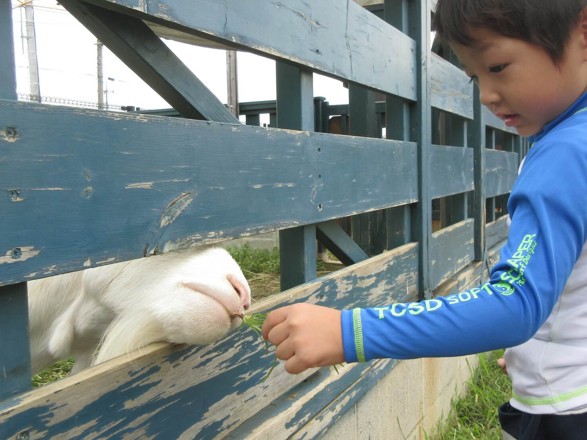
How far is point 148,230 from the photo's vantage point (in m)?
0.95

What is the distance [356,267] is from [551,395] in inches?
33.9

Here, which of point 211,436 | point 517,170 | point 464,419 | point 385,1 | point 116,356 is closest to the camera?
point 116,356

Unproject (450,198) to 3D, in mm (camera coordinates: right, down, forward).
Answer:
(1108, -151, 3671)

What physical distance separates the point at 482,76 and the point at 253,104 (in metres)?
5.58

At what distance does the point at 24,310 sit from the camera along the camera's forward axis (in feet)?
2.65

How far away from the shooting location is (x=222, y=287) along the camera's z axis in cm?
102

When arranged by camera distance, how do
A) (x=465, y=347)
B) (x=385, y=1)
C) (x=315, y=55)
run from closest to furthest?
(x=465, y=347)
(x=315, y=55)
(x=385, y=1)

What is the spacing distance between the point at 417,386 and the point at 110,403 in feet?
6.38

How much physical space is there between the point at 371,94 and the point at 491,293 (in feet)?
6.82

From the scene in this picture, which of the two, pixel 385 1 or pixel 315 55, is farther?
pixel 385 1

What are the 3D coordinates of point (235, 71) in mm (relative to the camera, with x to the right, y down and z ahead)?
(-751, -1948, 6874)

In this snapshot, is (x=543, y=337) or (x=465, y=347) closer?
(x=465, y=347)

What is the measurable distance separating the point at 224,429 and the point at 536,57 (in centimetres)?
105

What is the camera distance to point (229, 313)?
101 centimetres

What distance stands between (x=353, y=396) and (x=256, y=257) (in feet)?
11.9

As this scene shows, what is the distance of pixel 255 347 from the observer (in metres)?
1.32

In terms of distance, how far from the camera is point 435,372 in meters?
2.80

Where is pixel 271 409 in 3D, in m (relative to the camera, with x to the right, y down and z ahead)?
(-0.06, 0.52, 1.45)

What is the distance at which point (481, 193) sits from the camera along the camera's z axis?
376cm

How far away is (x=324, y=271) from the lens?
15.3ft

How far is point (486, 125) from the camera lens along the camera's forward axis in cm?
415

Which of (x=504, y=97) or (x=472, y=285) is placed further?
(x=472, y=285)
